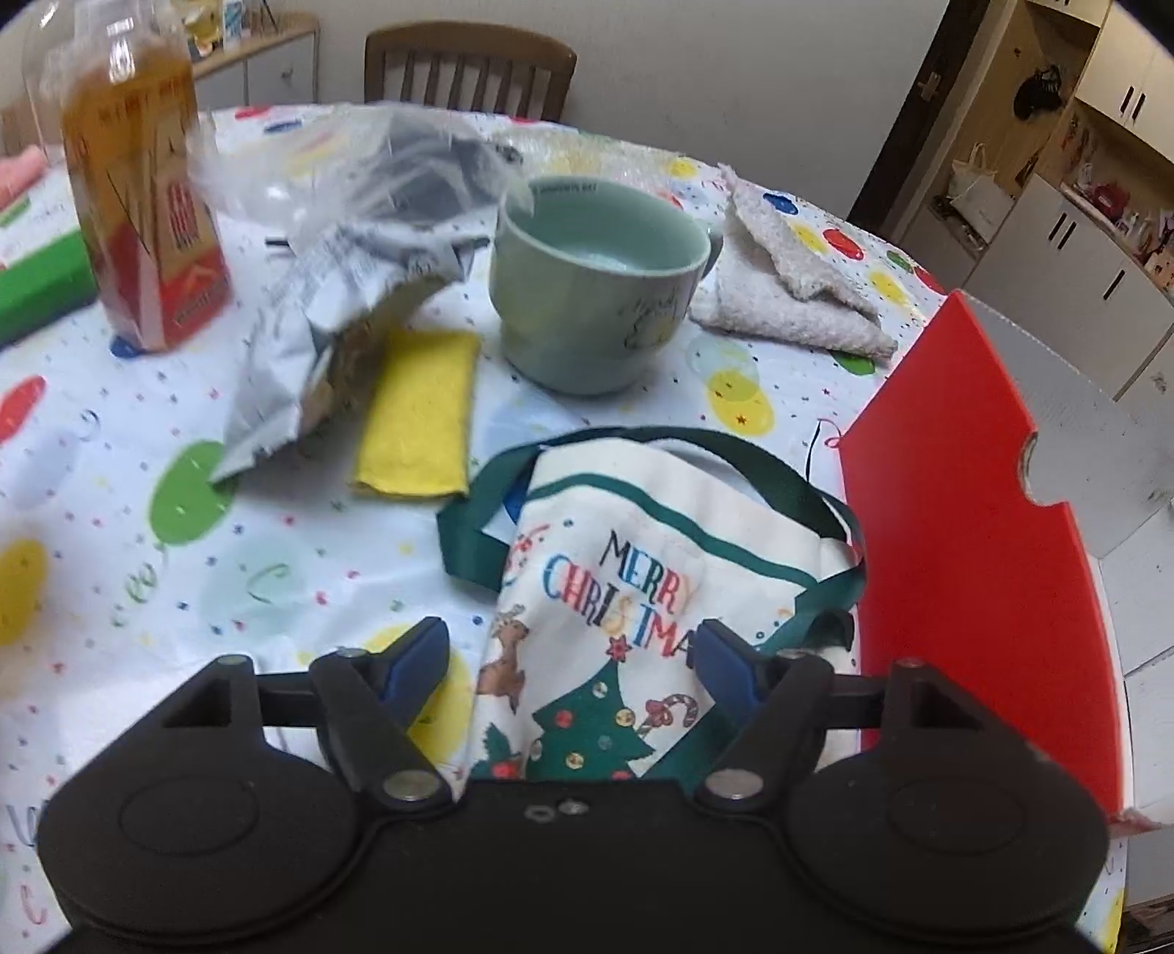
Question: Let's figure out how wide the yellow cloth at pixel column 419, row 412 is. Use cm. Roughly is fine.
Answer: 4 cm

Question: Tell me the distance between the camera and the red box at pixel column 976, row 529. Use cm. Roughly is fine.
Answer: 15 cm

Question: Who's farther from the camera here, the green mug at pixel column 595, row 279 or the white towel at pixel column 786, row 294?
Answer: The white towel

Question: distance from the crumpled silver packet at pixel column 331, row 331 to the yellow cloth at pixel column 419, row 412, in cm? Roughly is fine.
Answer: 6 cm

